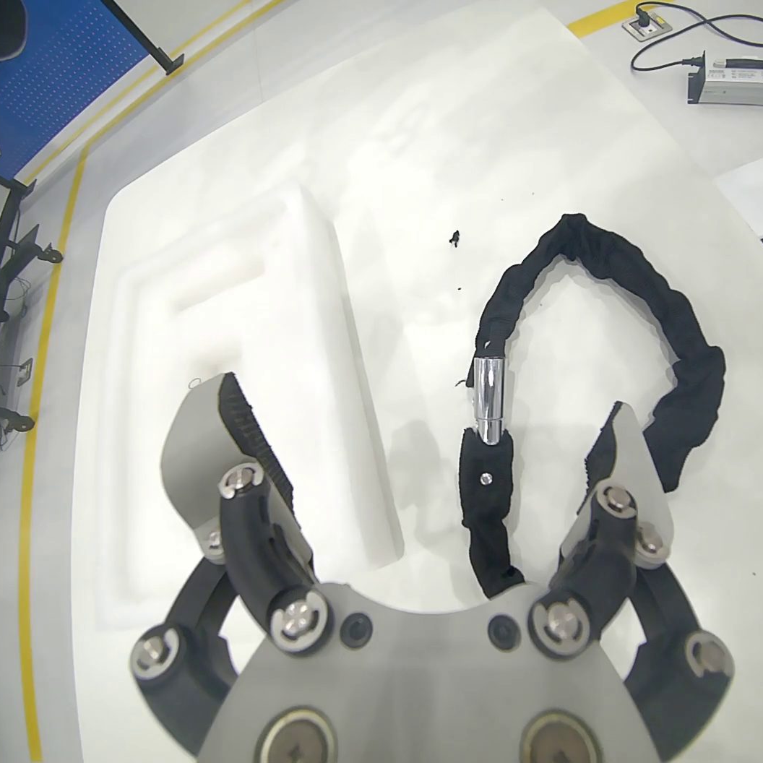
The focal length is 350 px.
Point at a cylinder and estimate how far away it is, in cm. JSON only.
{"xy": [490, 398], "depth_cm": 19.3}
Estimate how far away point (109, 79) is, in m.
1.932
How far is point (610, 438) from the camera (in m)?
0.104
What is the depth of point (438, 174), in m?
0.301
